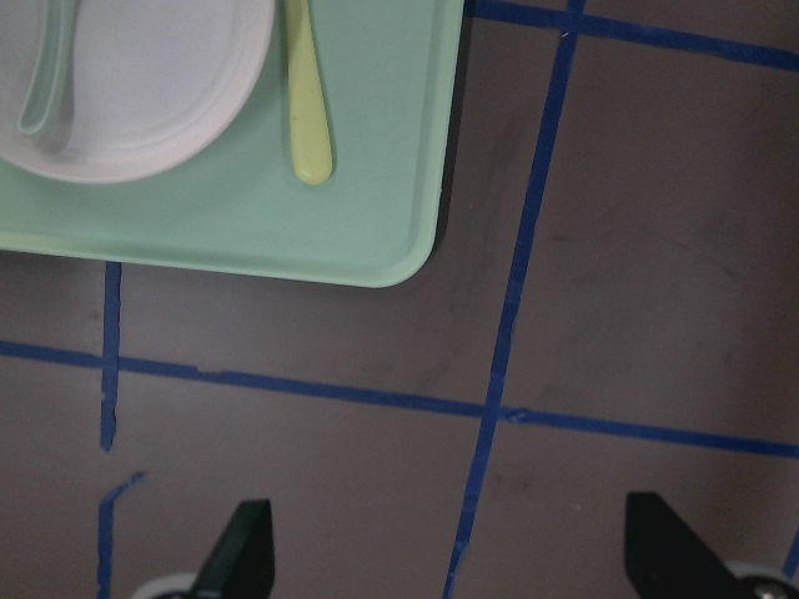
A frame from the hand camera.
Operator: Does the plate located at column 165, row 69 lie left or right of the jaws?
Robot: The answer is left.
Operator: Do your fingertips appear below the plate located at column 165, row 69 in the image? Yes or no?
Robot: Yes.
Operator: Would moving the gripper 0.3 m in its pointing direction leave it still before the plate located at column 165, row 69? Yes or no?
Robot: No.
